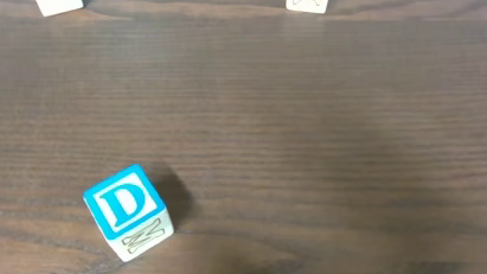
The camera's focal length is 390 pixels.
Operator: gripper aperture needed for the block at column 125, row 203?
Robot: Around 3.0 cm across.
